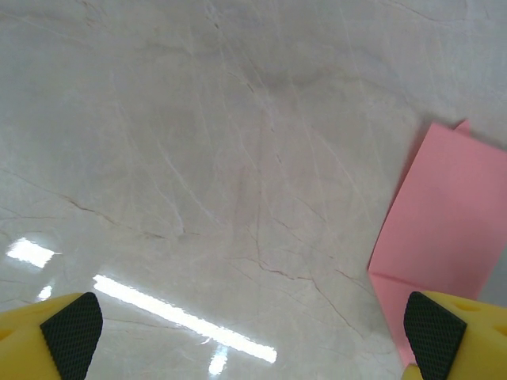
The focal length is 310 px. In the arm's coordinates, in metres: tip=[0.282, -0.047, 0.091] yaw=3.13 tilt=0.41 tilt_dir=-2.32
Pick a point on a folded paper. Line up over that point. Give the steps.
Folded paper: at (444, 207)
Where the gripper would land: (210, 237)
Error right in the image ≈ 0.153 m
Error up in the image ≈ 0.007 m
Image right, in the arm's axes = (cos(yaw), sin(yaw)) = (cos(3.13), sin(3.13)) = (-1.000, 0.012)
Image up, in the arm's axes = (-sin(yaw), cos(yaw)) = (-0.012, -1.000)
Move = error right × image right + error up × image up = 0.153 × (-1.000, 0.012) + 0.007 × (-0.012, -1.000) = (-0.153, -0.005) m
Target = tip + move = (0.282, -0.047) + (-0.153, -0.005) = (0.129, -0.052) m
Distance to move = √((-0.153)² + (-0.005)²) = 0.153 m
Lined up before moving (within 0.02 m)? 0.153 ≥ 0.02, so no
